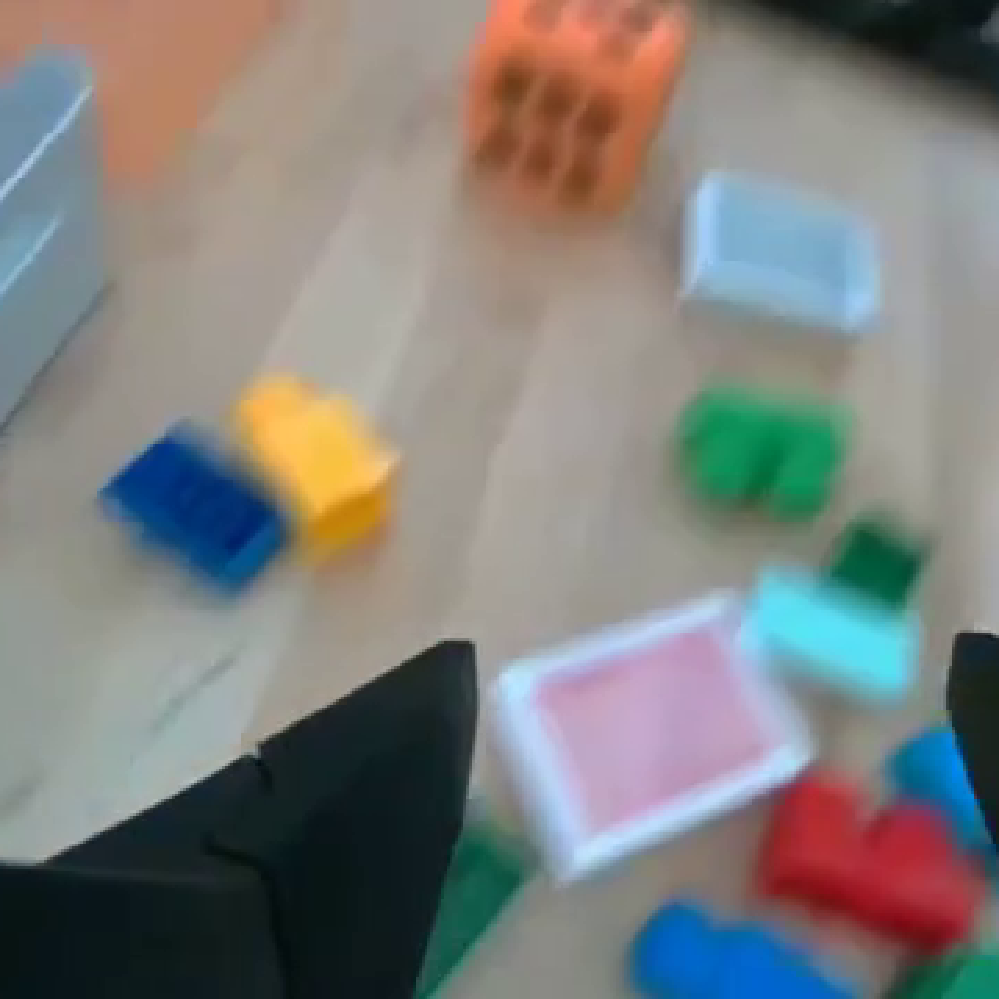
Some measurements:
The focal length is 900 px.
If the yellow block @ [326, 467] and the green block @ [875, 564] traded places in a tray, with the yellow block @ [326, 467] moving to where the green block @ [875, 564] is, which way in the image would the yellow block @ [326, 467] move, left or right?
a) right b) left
a) right
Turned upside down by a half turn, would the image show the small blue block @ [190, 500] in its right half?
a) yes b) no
a) yes
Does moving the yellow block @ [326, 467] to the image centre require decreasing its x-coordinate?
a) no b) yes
a) no
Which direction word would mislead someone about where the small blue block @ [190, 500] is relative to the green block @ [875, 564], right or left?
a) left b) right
b) right
